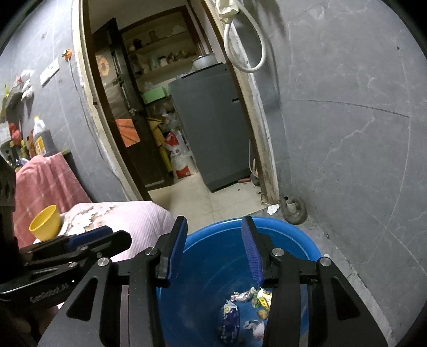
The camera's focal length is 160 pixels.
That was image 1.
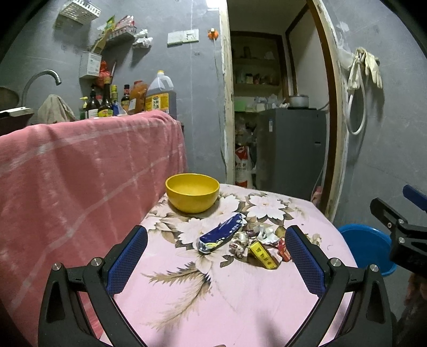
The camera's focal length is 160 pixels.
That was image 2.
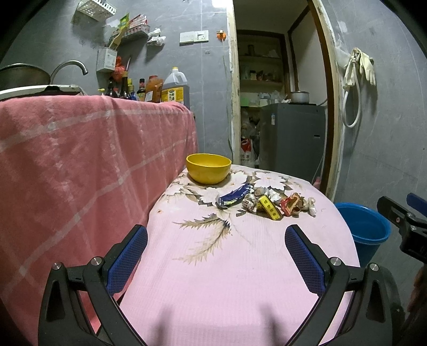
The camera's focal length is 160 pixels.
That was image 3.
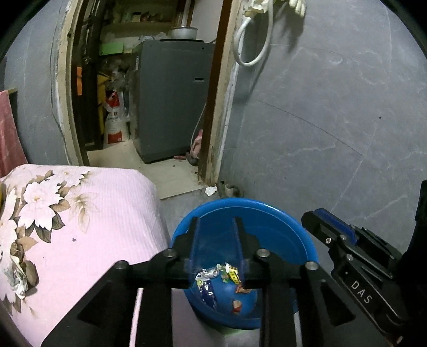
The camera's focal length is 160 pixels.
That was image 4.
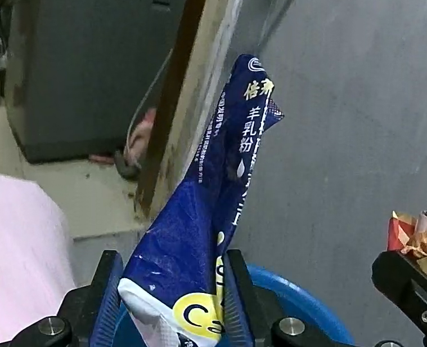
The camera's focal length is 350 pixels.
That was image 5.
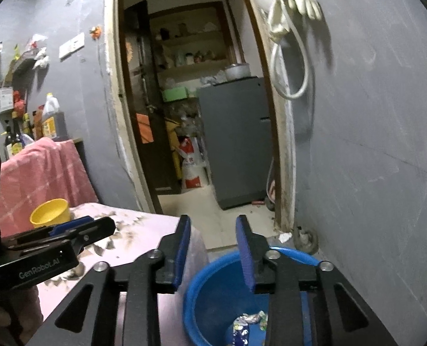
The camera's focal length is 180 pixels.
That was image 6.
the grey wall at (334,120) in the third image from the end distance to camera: 16 inches
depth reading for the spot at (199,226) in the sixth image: 46 inches
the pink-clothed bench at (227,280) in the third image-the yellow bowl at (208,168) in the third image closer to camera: the pink-clothed bench
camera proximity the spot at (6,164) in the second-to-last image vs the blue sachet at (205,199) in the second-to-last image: the blue sachet at (205,199) in the second-to-last image
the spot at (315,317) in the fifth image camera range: 14 inches
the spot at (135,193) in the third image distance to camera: 11 inches
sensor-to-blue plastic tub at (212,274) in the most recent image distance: 13 inches
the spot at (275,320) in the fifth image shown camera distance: 3 inches
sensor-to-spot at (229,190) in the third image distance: 18 inches
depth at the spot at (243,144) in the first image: 43 inches
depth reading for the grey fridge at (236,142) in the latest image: 44 inches
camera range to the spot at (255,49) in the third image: 64 inches
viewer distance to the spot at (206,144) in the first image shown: 42 inches
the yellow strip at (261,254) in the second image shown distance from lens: 9 inches
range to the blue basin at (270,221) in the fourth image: 14 inches
